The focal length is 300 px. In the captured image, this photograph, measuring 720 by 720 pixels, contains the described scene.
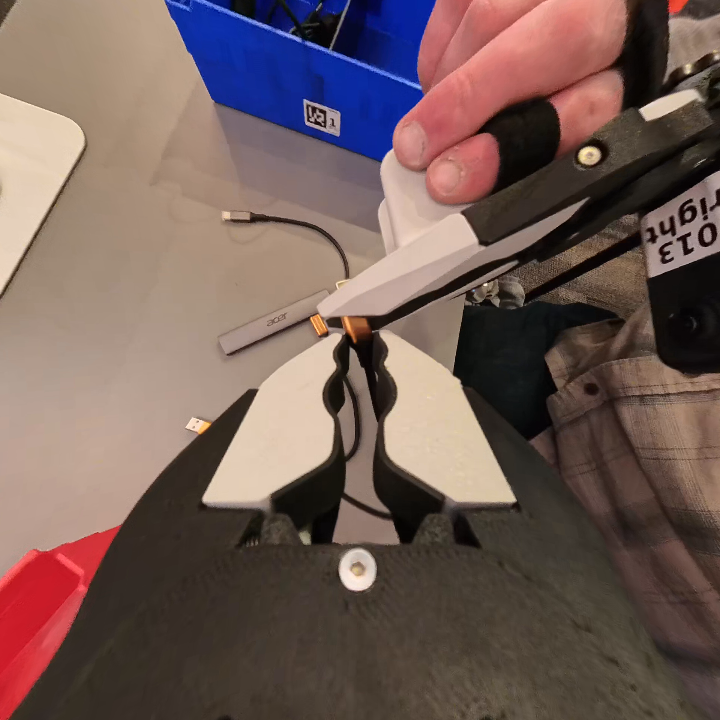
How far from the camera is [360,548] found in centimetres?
5.2

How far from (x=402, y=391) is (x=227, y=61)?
0.39 m

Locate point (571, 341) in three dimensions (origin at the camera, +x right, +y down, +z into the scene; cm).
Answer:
(25.2, -2.2, 36.1)

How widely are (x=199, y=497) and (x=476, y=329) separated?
0.41 meters

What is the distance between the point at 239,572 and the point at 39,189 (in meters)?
0.45

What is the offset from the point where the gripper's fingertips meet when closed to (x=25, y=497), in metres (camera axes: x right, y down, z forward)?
(-0.292, 0.130, 0.121)

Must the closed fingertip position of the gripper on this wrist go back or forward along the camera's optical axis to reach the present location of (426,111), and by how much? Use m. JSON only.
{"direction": "back", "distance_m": 0.038}

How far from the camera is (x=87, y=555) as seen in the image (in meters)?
0.20

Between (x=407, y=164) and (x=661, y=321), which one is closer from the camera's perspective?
(x=407, y=164)

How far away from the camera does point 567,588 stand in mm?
50

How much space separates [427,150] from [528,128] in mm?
33

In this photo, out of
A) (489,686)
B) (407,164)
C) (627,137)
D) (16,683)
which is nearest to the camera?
(489,686)

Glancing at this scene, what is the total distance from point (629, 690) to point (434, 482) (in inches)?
1.44

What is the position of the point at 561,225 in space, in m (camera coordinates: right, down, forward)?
(0.085, -0.057, 0.128)

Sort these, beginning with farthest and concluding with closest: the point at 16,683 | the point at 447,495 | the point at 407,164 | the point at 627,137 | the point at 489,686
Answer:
the point at 16,683
the point at 407,164
the point at 627,137
the point at 447,495
the point at 489,686

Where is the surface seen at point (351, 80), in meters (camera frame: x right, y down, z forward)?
(-0.007, -0.255, 0.276)

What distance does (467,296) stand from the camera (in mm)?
749

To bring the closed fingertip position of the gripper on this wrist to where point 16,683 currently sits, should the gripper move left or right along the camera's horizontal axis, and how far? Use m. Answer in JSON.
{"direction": "left", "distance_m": 0.272}

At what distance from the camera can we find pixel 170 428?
28.8cm

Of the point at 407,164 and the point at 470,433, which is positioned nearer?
the point at 470,433

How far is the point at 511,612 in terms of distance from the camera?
0.145ft

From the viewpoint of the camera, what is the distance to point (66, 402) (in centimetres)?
28.0

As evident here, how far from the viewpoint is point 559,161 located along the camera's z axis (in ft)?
0.30

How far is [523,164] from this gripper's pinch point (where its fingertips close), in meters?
0.09

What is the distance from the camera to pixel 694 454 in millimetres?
217

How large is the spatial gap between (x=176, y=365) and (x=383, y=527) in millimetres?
260

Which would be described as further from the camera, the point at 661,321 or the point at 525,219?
the point at 661,321
